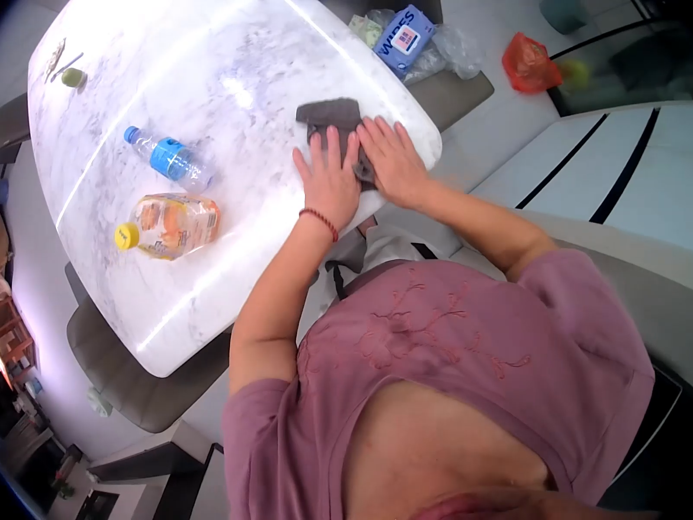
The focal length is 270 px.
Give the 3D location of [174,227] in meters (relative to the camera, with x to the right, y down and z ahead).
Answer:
(-0.312, -0.057, 0.408)

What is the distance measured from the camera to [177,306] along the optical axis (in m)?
0.460

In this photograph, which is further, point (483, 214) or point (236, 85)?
point (236, 85)

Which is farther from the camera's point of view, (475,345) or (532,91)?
(532,91)

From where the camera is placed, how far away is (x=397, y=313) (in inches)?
9.56

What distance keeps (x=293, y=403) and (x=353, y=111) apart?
0.397m

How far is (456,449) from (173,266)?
1.706 feet

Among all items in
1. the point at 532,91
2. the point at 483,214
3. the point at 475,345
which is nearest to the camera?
the point at 475,345

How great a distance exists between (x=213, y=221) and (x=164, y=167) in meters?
0.128

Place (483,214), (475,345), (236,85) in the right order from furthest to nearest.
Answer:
(236,85), (483,214), (475,345)

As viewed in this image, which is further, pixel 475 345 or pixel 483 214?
pixel 483 214

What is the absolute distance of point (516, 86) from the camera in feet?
3.318

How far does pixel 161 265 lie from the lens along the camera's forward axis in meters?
0.435

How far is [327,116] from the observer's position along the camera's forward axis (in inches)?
14.34

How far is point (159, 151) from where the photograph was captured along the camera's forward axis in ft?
1.068

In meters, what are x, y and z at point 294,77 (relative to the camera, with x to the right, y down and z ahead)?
(-0.088, -0.309, 0.370)

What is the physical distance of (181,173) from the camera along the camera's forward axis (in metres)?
0.344

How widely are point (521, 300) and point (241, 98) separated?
49.2 cm

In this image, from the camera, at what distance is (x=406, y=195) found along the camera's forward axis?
0.383 metres

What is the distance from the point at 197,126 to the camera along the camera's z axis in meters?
0.380

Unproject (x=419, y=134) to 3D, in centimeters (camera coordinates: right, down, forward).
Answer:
(12.2, -21.0, 40.1)

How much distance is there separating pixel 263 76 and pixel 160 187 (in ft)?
0.922

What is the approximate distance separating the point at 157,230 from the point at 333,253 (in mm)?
915
